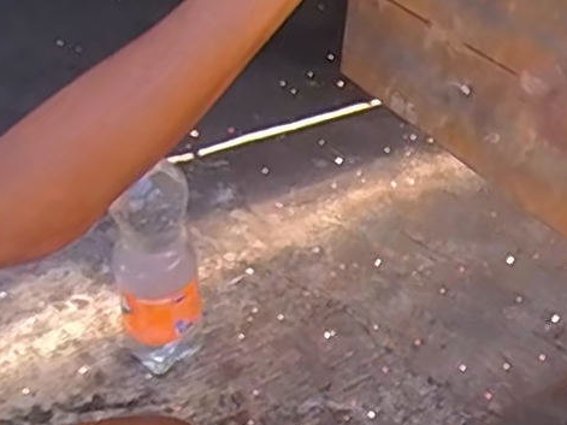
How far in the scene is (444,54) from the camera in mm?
473

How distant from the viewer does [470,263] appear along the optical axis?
1214 mm

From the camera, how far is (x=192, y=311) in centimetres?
98.5

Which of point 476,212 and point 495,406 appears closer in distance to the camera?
point 495,406

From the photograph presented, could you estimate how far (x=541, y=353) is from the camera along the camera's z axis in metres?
1.058

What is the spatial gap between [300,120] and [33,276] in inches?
22.33

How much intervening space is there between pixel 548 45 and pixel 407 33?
0.120 metres

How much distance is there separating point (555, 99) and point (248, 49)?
182 mm

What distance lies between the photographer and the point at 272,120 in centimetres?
147.4

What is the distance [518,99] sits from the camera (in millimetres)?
431

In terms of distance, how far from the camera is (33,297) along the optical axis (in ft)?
3.771

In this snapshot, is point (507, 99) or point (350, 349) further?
point (350, 349)

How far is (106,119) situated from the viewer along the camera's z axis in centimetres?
45.0

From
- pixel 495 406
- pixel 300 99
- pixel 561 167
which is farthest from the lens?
pixel 300 99

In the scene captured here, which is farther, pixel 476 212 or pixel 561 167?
pixel 476 212

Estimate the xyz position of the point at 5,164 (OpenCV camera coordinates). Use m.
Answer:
(-0.156, -0.027, 0.447)

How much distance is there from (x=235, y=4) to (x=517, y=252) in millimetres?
918

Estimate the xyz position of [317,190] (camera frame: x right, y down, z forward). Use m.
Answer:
(0.059, -0.038, 1.335)

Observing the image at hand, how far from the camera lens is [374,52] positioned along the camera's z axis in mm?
532

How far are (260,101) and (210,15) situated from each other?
98.5 cm

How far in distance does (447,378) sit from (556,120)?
0.684m

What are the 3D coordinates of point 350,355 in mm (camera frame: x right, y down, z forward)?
(94, 198, 1067)

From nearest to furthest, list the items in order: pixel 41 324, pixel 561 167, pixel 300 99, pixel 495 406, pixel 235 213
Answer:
pixel 561 167 < pixel 495 406 < pixel 41 324 < pixel 235 213 < pixel 300 99
